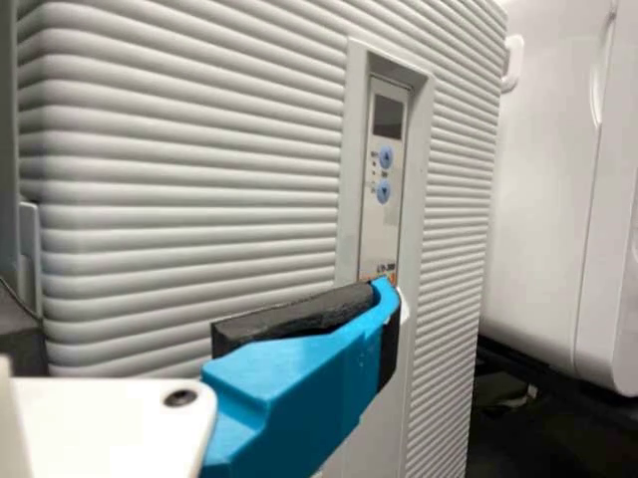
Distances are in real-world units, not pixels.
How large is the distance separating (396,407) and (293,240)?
14.0cm

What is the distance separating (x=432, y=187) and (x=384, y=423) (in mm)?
145

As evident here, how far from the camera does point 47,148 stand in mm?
137

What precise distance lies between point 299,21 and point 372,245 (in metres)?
0.12

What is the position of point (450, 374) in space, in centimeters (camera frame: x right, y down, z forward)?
(9.8, 10.1, 32.8)

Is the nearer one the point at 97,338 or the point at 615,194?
the point at 97,338

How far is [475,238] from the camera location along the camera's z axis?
33.3 cm

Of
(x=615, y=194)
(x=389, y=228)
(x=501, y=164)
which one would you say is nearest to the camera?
(x=389, y=228)

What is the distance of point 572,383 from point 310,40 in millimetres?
326

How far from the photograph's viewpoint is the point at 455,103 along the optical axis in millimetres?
288

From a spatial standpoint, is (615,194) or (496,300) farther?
(496,300)

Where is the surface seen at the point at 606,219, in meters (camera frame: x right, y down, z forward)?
(0.202, -0.011, 0.314)

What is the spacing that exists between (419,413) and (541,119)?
0.24m

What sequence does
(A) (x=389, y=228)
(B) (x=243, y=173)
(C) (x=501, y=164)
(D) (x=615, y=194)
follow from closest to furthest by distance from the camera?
(B) (x=243, y=173) < (A) (x=389, y=228) < (D) (x=615, y=194) < (C) (x=501, y=164)

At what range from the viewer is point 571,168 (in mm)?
335

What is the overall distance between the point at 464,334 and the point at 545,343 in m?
0.07

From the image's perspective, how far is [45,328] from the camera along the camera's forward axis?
143 millimetres

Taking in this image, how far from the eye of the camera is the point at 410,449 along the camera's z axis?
29.4 centimetres

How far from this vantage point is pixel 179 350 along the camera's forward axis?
16.5cm

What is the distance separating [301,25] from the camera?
0.19 m

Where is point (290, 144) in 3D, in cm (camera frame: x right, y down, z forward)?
(-1.1, -3.9, 19.0)

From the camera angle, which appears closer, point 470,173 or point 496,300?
point 470,173

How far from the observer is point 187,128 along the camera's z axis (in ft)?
0.52
